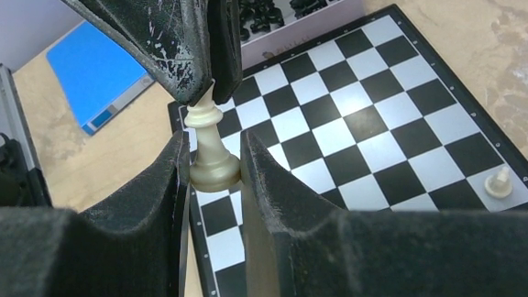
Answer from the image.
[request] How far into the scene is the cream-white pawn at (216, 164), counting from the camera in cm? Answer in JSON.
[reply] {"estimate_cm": 13.5}
